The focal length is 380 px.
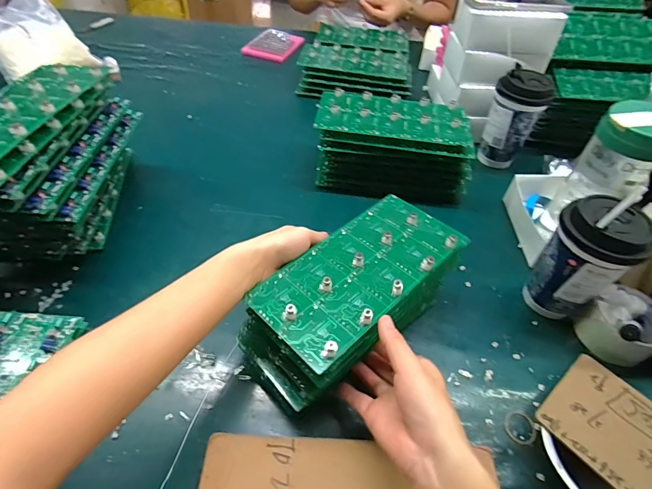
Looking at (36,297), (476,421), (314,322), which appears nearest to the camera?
(314,322)

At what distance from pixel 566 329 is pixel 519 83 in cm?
39.0

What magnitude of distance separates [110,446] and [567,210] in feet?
1.726

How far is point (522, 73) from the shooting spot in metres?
0.607

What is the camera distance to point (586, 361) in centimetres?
40.5

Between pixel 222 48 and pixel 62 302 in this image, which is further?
pixel 222 48

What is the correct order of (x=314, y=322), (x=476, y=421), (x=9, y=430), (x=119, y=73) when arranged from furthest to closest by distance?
(x=119, y=73) → (x=476, y=421) → (x=314, y=322) → (x=9, y=430)

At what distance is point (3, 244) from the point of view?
0.441 m

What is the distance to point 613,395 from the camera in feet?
1.248

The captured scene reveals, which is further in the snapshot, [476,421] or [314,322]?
[476,421]

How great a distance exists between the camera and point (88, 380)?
22.9 centimetres

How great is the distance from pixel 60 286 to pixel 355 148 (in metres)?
0.436

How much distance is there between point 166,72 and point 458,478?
3.152 feet

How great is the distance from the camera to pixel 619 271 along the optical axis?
39.7 centimetres

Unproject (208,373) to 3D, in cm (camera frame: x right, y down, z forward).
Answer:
(-12.6, 13.9, 40.6)

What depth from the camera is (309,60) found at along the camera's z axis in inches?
32.14

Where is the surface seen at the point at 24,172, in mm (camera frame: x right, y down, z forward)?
(-308, -73, 386)

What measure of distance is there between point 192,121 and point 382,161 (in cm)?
40.0

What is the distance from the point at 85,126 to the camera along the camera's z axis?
0.470 meters

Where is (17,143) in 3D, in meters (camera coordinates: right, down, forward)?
(-0.312, -0.102, 0.382)

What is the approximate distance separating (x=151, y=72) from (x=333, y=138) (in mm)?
568

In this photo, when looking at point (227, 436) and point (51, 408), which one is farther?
point (227, 436)

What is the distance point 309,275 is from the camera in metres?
0.375
